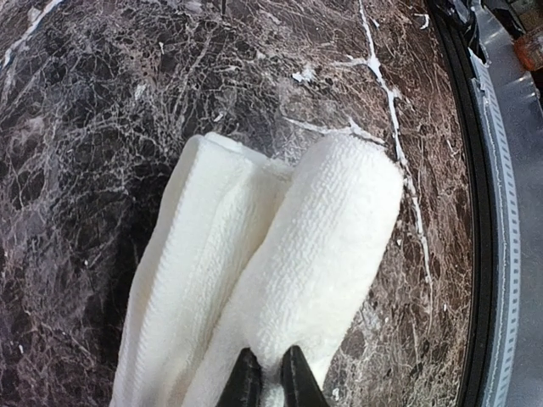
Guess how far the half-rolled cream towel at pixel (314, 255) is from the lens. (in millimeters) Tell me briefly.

The range from the camera to the half-rolled cream towel at pixel (314, 255) is 84 millimeters.

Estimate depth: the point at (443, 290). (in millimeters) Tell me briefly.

The estimated depth of the point at (443, 290) from the camera is 174 millimeters.

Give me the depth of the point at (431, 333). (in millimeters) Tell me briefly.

In camera coordinates, the point at (431, 333) has a depth of 164 millimeters.

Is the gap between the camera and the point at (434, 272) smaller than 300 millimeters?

yes

